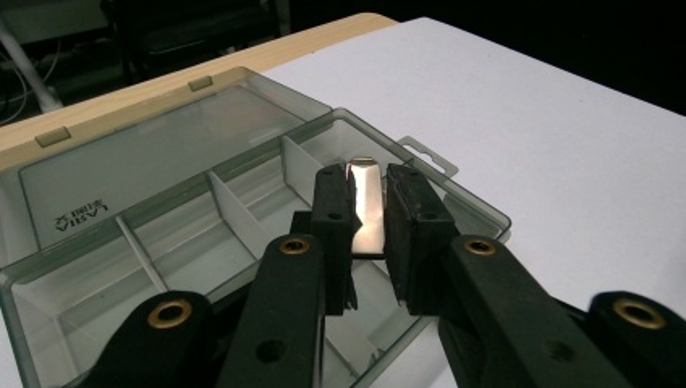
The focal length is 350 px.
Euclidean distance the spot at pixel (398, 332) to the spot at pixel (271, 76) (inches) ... 10
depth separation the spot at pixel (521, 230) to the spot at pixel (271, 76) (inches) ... 4
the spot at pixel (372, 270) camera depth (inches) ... 8
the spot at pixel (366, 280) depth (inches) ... 8
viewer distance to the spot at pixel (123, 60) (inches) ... 40
